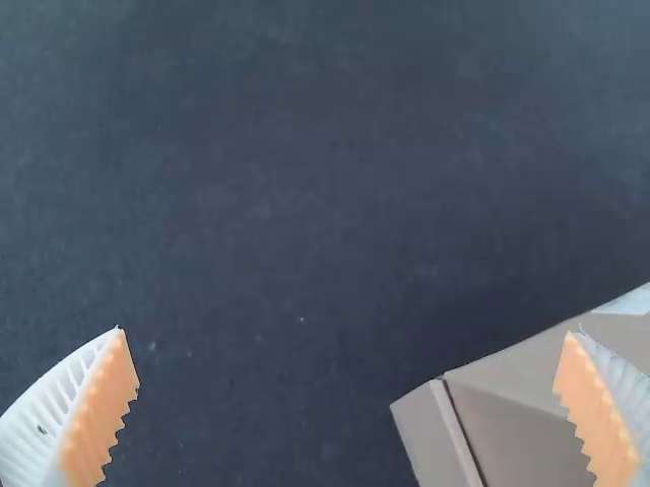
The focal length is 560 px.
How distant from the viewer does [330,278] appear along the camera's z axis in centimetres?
35.4

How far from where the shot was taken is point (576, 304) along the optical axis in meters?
0.38

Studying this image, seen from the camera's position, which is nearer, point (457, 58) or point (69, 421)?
point (69, 421)

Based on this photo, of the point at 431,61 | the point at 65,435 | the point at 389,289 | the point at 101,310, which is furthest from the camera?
the point at 431,61

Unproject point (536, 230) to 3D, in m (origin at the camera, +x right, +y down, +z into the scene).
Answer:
(0.138, -0.017, 0.396)

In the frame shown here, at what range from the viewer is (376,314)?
34.9 cm

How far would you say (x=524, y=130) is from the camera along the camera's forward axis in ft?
1.42

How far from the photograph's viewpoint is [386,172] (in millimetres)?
392

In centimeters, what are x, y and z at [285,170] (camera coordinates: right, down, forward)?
(-4.4, -5.7, 37.9)

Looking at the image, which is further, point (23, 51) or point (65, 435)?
point (23, 51)

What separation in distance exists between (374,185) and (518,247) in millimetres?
112

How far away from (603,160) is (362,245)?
23.9 centimetres

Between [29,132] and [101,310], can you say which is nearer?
[101,310]

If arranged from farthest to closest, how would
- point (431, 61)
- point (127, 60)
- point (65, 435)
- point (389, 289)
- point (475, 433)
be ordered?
point (431, 61)
point (127, 60)
point (389, 289)
point (475, 433)
point (65, 435)

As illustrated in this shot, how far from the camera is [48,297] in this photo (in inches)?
12.35

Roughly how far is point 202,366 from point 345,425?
0.09 m

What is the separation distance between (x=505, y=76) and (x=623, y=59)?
0.597ft

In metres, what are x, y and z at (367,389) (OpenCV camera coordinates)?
(0.010, 0.081, 0.329)

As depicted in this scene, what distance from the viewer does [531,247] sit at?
38.9cm

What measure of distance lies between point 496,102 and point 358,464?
305 millimetres

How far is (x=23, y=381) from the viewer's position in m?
0.29

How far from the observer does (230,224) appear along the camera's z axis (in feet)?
1.17

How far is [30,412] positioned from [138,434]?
0.23 meters
